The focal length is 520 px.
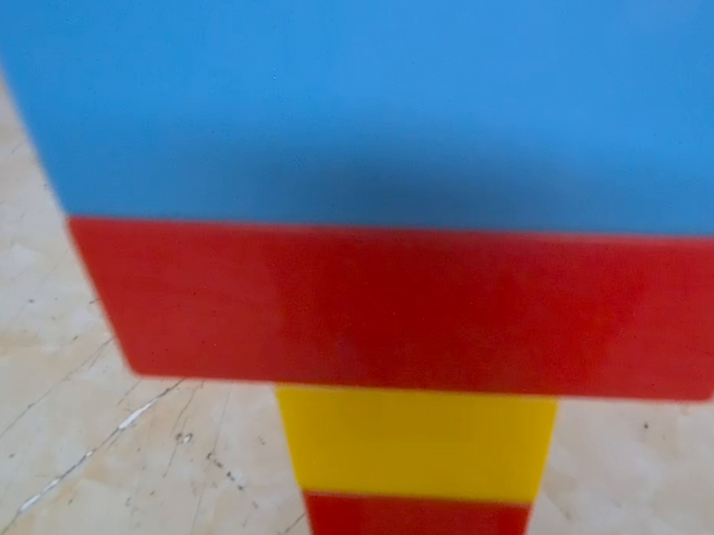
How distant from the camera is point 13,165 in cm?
22.5

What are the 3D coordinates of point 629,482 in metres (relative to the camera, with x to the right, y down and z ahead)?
(0.085, 0.063, 0.150)

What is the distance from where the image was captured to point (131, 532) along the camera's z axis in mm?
138

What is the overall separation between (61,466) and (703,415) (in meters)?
0.202

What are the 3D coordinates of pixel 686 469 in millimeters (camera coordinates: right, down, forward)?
(106, 61, 153)

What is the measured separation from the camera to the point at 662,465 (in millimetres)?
154

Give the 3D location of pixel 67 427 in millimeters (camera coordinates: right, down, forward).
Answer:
(-82, 43, 156)

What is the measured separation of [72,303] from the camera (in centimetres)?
18.4

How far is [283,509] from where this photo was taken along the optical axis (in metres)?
0.143

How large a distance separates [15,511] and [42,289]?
71mm

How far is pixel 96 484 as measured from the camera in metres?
0.146

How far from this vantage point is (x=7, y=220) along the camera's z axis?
0.205 m

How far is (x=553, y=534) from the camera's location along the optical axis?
0.140m

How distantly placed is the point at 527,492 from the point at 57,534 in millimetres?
128

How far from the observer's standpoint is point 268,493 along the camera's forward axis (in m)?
0.145
